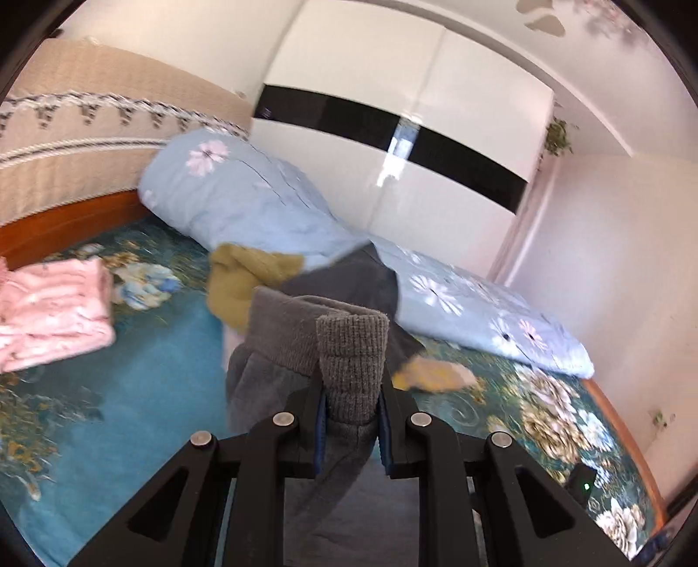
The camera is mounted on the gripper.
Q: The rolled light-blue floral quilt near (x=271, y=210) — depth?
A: Roughly 0.7 m from the viewpoint.
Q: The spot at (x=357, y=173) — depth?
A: It's 1.7 m away.
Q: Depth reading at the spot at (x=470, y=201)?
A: The depth is 1.7 m.
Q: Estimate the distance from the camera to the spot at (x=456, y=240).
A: Close to 1.8 m.
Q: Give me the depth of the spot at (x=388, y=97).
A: The spot at (x=388, y=97) sits about 1.4 m away.
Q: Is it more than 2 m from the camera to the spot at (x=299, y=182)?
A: No
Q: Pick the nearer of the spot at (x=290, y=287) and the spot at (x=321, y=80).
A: The spot at (x=290, y=287) is closer to the camera.
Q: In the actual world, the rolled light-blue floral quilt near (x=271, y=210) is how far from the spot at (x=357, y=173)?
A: About 1.1 m, straight-line.
